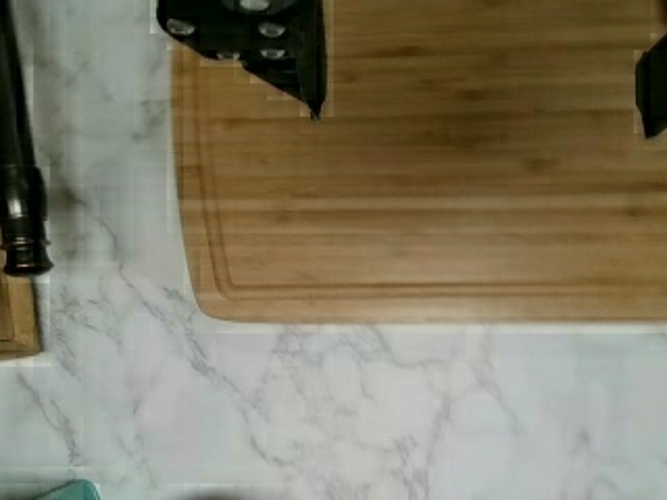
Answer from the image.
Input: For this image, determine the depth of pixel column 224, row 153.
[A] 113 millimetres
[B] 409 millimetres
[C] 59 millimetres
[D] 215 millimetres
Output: [B] 409 millimetres
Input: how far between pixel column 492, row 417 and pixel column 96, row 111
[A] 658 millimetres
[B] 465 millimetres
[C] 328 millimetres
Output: [C] 328 millimetres
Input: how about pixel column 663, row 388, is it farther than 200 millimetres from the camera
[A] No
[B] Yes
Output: [B] Yes
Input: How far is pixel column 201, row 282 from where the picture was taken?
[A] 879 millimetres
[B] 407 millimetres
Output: [B] 407 millimetres
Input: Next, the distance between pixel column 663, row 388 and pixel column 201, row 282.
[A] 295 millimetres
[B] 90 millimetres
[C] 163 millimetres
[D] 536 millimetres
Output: [A] 295 millimetres
